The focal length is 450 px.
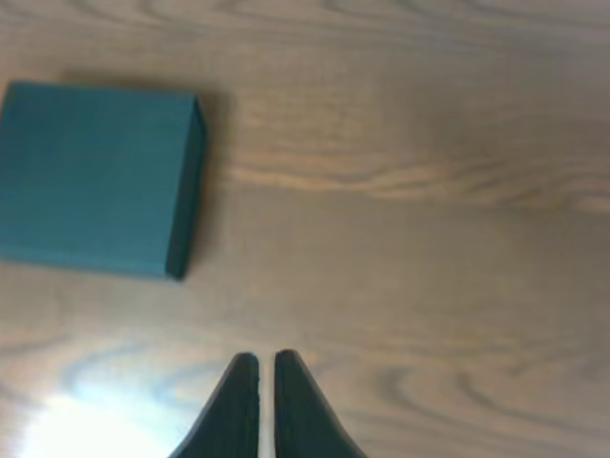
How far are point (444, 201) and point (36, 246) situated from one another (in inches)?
16.84

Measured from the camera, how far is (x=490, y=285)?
0.50 m

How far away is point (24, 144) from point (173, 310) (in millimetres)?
229

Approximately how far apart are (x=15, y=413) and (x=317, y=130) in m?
0.45

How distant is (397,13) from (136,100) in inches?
13.84

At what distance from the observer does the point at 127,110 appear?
43.8 centimetres

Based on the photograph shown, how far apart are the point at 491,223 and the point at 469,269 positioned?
0.06 m

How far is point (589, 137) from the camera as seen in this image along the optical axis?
1.799 feet

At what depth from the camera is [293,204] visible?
0.51 m

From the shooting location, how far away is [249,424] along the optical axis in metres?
0.07

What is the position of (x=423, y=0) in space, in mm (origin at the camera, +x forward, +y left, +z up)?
(586, -151, 293)

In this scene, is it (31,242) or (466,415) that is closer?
(31,242)

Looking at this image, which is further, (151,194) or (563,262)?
(563,262)

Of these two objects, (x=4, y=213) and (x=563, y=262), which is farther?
(x=563, y=262)

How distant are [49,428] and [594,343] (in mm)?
566

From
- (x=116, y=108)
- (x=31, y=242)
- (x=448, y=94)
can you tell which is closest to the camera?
(x=31, y=242)

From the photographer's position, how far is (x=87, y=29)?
1.809 ft

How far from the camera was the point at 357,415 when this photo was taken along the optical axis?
46.0 cm

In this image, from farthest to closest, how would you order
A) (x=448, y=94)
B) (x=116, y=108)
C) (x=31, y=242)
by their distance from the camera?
(x=448, y=94), (x=116, y=108), (x=31, y=242)

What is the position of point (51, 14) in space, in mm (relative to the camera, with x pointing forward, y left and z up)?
(555, 335, 284)

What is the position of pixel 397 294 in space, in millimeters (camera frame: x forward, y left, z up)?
(492, -97, -69)

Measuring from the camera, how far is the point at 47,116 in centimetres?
43.2

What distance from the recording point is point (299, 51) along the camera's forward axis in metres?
0.56
